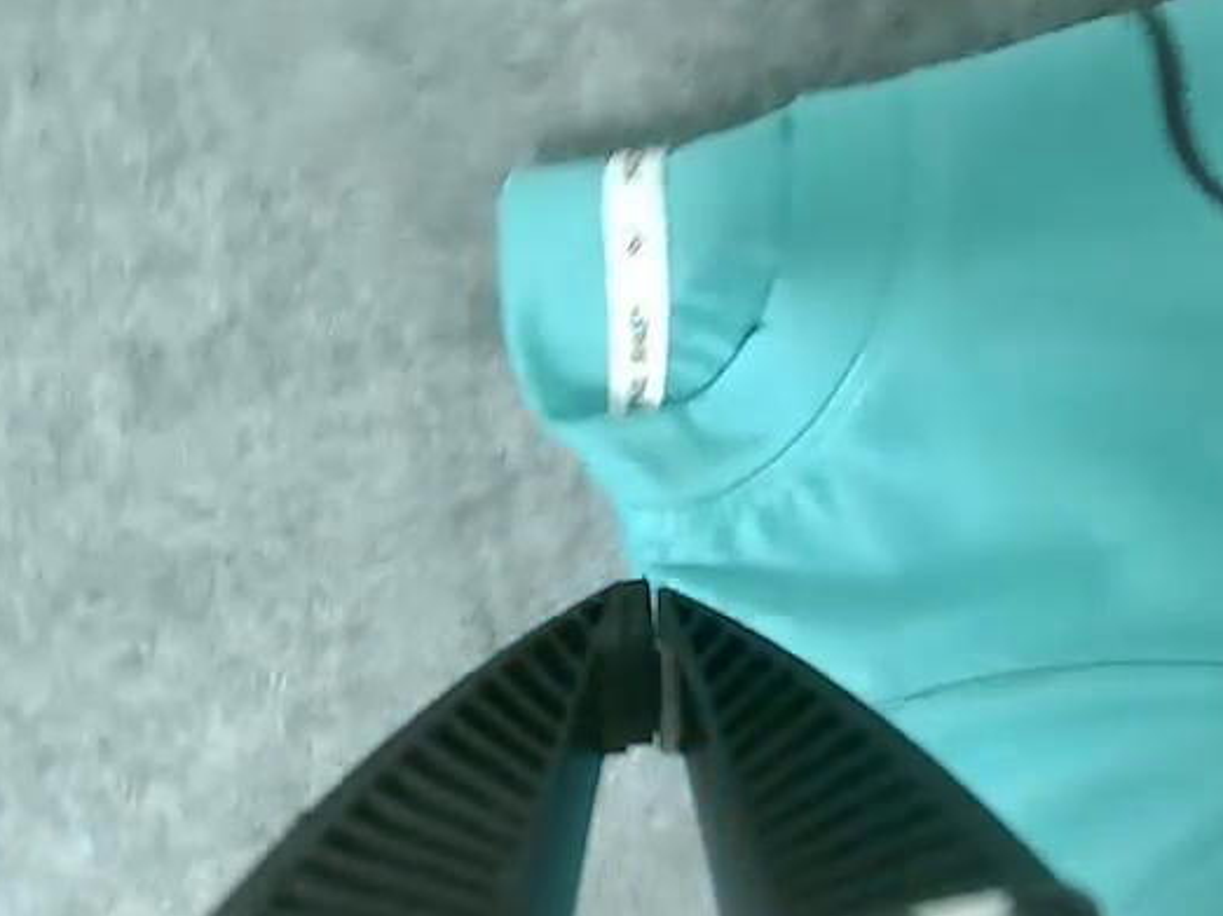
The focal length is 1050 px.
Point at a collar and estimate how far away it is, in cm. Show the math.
Pixel: (668, 324)
Edge pixels: (685, 145), (768, 465)
Size in the image = sqrt((768 - 685)^2 + (465 - 145)^2) = 331 px
Actual size ≈ 6.0 cm
Depth = focal length * actual size / size in the image = 1050 * 6.0 / 331 = 19.0 cm
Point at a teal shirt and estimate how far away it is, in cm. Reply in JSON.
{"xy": [1092, 453], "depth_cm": 19.5}
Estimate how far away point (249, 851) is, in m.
0.236
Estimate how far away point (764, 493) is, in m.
0.196
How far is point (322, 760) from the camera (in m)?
0.230
